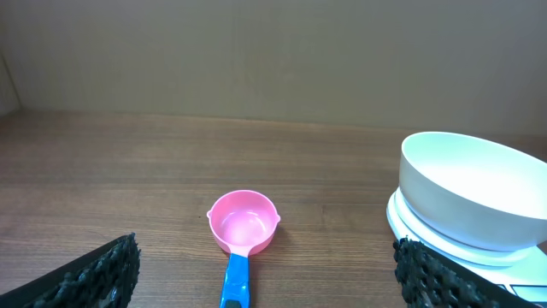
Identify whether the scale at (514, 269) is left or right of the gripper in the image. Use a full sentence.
Measured against the claw, the scale at (514, 269) lies right.
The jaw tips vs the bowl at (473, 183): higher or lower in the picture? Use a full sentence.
The jaw tips are lower in the picture.
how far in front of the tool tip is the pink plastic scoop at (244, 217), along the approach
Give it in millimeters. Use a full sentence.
The gripper's remaining advance to be level with the pink plastic scoop at (244, 217) is 195 mm.
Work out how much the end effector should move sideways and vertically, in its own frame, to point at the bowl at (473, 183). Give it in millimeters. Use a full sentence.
In gripper coordinates, pointing the fingers straight at the bowl at (473, 183) calls for a shift of 265 mm right and 122 mm down.
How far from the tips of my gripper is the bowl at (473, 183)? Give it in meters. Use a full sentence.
The separation between the fingertips and the bowl at (473, 183) measures 0.378 m.
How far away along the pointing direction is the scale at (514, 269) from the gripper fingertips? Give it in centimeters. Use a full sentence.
The forward offset of the scale at (514, 269) from the gripper's fingertips along the gripper's pointing direction is 12.7 cm.
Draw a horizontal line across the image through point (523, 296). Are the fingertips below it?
No.
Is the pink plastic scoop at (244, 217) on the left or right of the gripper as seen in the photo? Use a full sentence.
With the gripper as reference, the pink plastic scoop at (244, 217) sits to the left.
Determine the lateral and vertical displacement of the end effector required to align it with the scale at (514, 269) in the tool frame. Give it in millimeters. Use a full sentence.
The alignment correction needed for the scale at (514, 269) in the end effector's frame is 241 mm right and 153 mm down.
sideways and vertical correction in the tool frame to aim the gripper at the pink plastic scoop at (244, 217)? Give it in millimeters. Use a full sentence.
In the gripper frame, pointing the fingers straight at the pink plastic scoop at (244, 217) calls for a shift of 36 mm left and 142 mm down.
